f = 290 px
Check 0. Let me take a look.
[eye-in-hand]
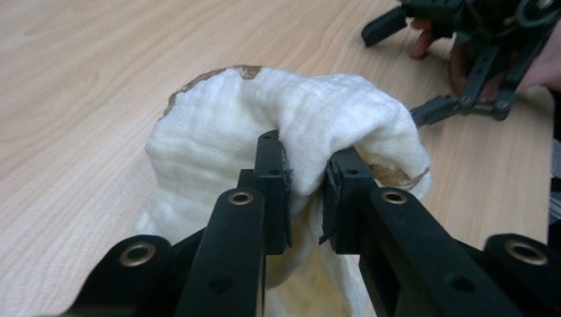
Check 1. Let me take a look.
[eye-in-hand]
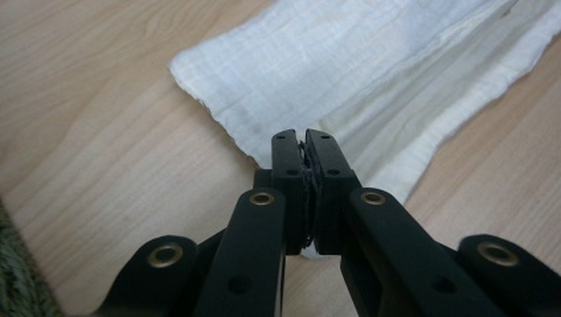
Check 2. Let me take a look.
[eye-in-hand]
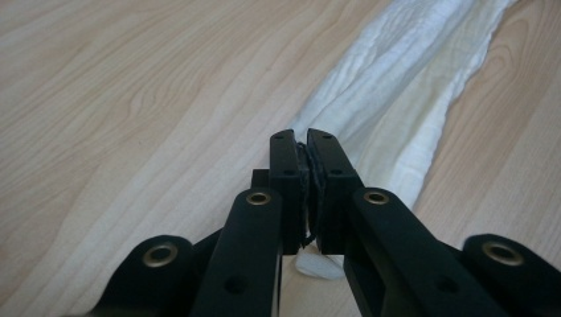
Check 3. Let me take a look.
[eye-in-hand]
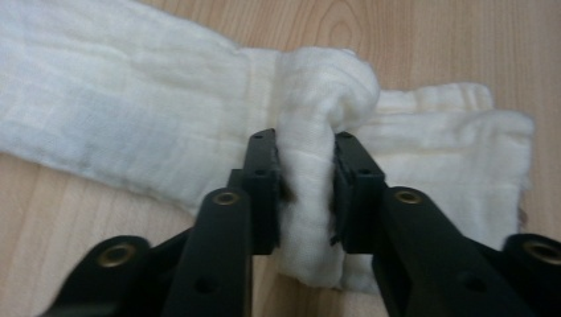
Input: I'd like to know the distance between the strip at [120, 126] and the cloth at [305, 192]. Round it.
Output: 7 centimeters
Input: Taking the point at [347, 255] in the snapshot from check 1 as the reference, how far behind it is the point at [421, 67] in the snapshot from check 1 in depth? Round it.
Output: 9 centimeters
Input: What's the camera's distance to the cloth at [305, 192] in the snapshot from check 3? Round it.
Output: 9 centimeters
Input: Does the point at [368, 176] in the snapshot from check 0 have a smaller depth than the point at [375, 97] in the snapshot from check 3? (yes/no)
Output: yes
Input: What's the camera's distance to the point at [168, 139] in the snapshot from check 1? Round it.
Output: 15 centimeters
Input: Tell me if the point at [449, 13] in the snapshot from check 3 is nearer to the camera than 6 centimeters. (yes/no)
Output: no
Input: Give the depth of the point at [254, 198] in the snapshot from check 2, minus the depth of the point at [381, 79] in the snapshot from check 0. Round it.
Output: -19 centimeters
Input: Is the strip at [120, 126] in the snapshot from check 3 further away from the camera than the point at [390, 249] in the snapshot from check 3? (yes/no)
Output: yes
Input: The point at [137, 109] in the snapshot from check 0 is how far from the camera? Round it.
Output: 20 centimeters
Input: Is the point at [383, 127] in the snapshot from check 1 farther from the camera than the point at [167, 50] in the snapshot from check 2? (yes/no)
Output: no
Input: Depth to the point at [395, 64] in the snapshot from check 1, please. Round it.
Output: 17 centimeters
